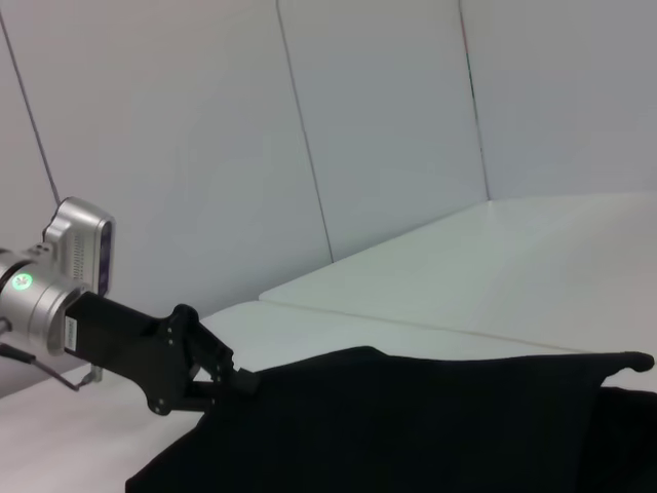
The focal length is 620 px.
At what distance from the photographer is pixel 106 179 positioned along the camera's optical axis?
84.8 centimetres

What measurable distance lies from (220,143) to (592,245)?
1.790ft

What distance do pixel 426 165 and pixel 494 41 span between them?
0.25 metres

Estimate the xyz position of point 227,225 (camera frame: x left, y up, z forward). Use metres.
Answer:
(0.165, 0.035, 0.955)

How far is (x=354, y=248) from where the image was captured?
3.604 ft

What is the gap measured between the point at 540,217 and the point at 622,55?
0.916 feet

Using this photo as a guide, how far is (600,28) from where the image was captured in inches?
39.31

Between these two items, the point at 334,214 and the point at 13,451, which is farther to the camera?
the point at 334,214

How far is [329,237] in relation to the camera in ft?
3.50

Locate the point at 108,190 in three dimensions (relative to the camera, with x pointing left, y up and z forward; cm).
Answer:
(30.7, 7.9, 85.1)

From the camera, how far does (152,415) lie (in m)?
0.59

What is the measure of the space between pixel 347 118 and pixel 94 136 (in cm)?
42.0

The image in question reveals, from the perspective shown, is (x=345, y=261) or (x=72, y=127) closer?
(x=72, y=127)

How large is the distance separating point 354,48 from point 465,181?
14.01 inches

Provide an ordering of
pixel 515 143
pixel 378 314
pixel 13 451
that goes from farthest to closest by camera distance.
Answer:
1. pixel 515 143
2. pixel 378 314
3. pixel 13 451

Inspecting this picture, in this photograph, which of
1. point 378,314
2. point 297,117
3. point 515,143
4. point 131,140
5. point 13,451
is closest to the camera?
point 13,451

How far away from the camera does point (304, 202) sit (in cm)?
103.2

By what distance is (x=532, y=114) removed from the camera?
1.14 metres

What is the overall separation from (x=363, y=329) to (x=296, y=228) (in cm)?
36.9

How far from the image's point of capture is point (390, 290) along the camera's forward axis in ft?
2.70

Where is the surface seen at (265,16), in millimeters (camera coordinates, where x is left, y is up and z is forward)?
(107, 357, 966)

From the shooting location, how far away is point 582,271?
2.376 ft

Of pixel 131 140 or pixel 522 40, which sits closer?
pixel 131 140
